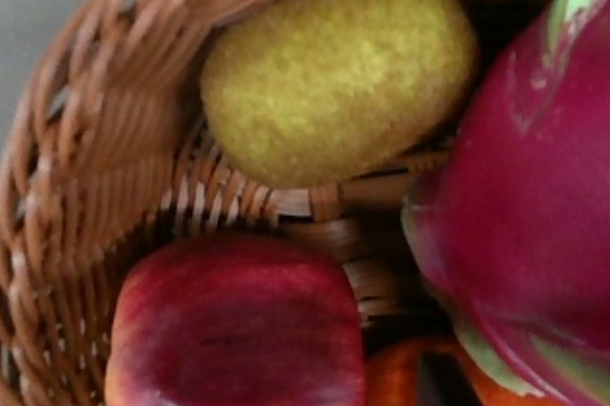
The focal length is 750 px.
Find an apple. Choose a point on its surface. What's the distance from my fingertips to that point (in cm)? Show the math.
Where the fingertips would meet: at (205, 396), depth ≈ 16.4 cm
Apple: at (233, 370), depth ≈ 17.0 cm
Forward = object depth - fingertip depth = 17.0 - 16.4 = 0.6 cm
Right of the fingertips ≈ 0.6 cm
Down from the fingertips ≈ -0.4 cm
Straight-line distance = √(forward² + right² + down²) = √(0.6² + 0.6² + (-0.4)²) = 0.9 cm
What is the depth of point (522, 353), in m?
0.157
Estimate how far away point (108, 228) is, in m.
0.205
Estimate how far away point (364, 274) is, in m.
0.233
